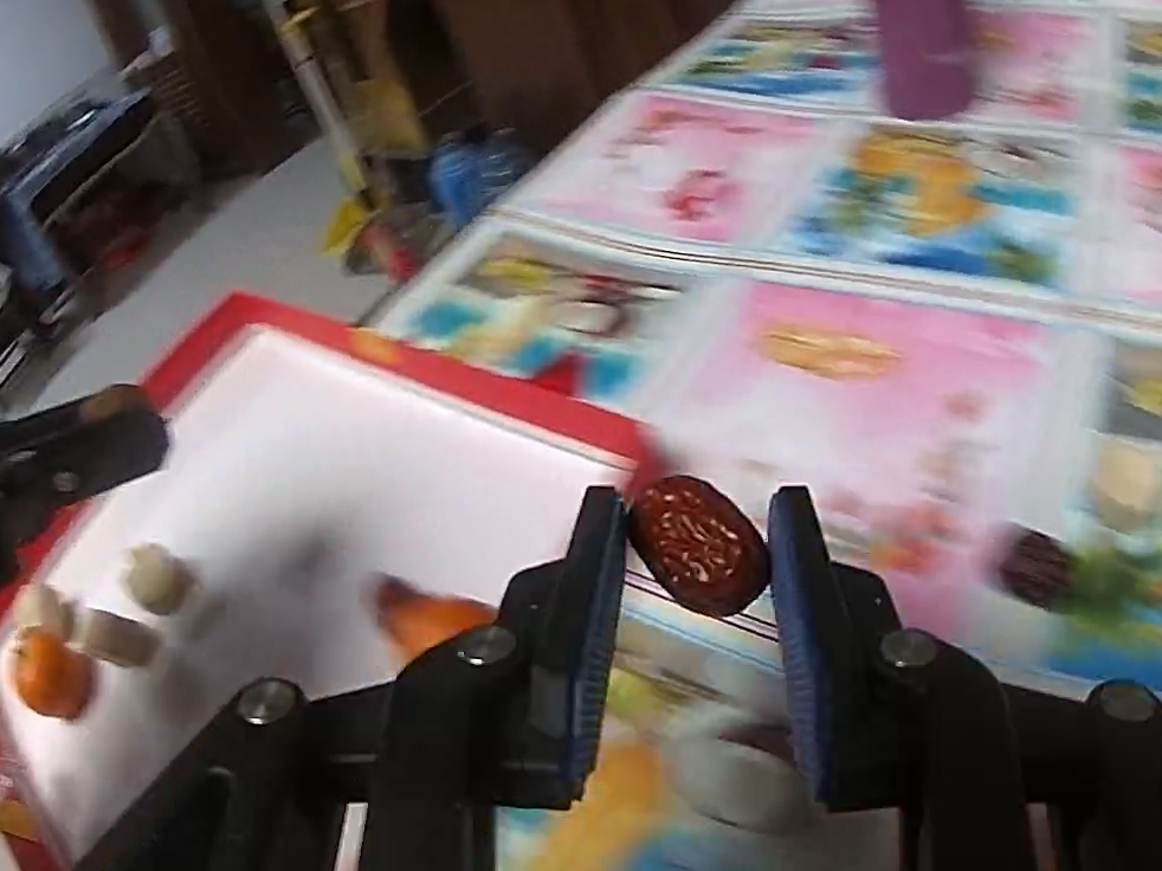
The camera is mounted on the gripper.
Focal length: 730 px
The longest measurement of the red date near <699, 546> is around 2.8 centimetres.
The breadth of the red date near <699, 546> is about 1.8 centimetres.
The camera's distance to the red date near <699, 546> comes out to 11.5 centimetres.
